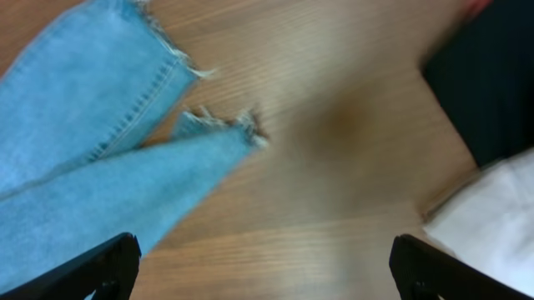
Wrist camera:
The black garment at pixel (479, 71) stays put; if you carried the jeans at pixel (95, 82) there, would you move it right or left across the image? Right
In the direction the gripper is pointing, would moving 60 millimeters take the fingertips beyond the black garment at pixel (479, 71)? Nope
